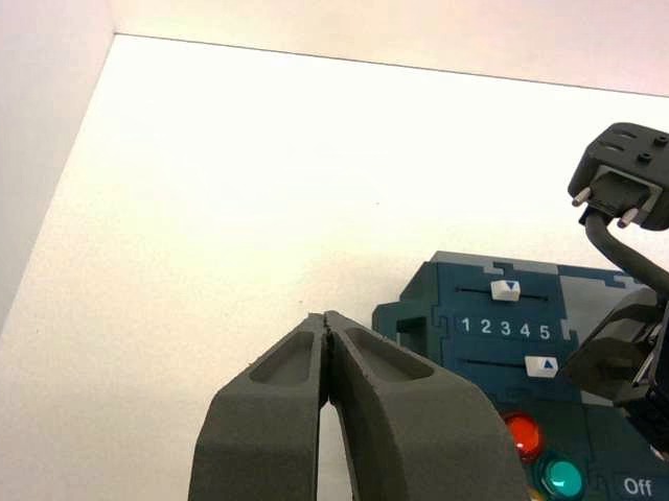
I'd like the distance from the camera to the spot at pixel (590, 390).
~30 centimeters
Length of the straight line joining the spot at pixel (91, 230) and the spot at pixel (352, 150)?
~29 centimeters
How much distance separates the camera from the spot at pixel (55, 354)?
~38 centimeters
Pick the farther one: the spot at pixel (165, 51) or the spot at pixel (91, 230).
the spot at pixel (165, 51)
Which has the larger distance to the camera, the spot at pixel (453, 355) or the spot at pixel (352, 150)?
the spot at pixel (352, 150)
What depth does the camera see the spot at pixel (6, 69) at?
~36 centimeters
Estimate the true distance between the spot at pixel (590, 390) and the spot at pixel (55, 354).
~41 centimeters
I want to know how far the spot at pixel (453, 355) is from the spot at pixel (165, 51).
~50 centimeters
